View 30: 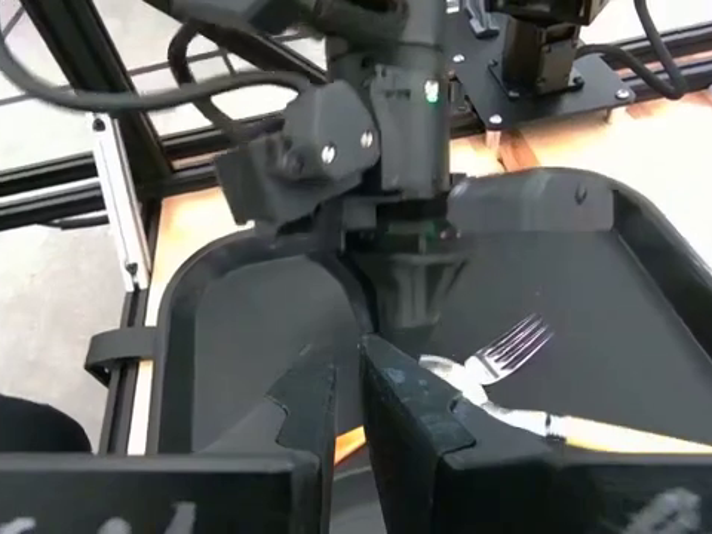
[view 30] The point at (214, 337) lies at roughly 34cm from the camera.
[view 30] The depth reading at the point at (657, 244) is 35cm.
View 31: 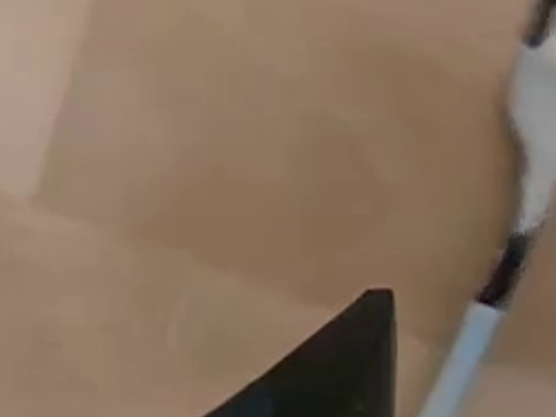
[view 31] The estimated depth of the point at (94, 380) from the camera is 13cm.
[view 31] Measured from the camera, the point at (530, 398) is 12cm away.
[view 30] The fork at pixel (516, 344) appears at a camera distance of 32cm.
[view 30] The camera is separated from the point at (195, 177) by 44cm.
